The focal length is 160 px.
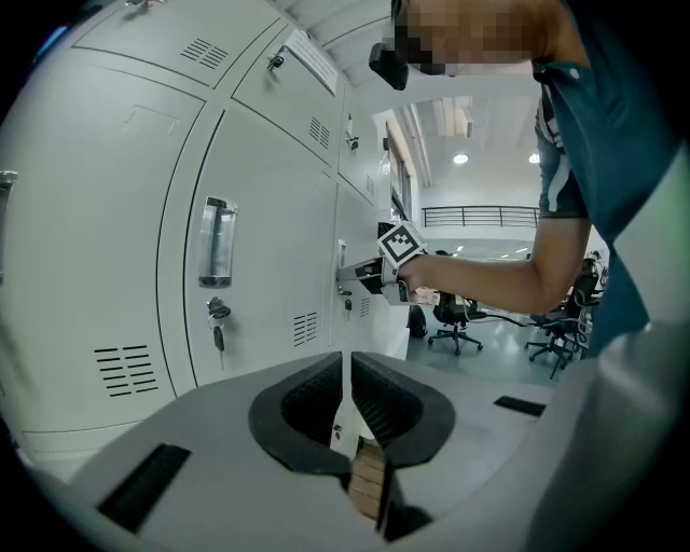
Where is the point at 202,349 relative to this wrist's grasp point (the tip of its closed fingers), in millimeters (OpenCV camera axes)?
(-186, 41, 45)

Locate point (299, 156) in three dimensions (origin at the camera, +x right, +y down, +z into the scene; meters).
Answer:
(-0.090, -0.235, 0.278)

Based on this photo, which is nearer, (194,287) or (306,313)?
(194,287)

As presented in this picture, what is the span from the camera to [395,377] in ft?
0.224

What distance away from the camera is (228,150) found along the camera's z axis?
167 mm

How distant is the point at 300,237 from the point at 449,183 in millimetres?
7006

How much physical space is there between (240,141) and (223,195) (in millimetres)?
94

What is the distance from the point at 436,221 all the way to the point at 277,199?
6652mm

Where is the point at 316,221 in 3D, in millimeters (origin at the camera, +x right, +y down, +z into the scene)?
(-60, -113, 337)

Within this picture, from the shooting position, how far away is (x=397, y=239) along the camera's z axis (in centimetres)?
29.1

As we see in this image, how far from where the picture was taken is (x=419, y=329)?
2.140 m

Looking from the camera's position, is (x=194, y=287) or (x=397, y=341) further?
(x=397, y=341)

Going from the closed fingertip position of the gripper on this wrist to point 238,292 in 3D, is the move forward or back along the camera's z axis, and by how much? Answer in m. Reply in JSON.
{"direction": "forward", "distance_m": 0.092}

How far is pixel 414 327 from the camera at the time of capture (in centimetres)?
216.7

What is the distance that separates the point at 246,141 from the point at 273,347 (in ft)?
1.106

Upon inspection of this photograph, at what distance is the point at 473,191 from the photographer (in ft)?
15.273

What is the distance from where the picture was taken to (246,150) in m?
0.189

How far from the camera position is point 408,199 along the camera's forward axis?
5.130 metres

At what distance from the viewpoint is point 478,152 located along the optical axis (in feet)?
12.002

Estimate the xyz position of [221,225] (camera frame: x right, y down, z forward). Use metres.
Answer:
(-0.158, -0.062, 0.176)

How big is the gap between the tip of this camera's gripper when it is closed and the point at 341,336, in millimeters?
359

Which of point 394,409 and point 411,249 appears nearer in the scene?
point 394,409

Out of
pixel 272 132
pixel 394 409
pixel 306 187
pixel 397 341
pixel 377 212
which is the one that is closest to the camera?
pixel 394 409

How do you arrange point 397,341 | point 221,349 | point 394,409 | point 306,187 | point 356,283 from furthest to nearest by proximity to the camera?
1. point 397,341
2. point 356,283
3. point 306,187
4. point 221,349
5. point 394,409

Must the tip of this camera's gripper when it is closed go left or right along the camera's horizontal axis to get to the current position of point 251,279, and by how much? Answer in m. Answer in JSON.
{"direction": "left", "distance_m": 0.143}

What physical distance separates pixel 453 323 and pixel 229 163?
7.810ft

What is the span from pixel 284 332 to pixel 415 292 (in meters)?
0.272
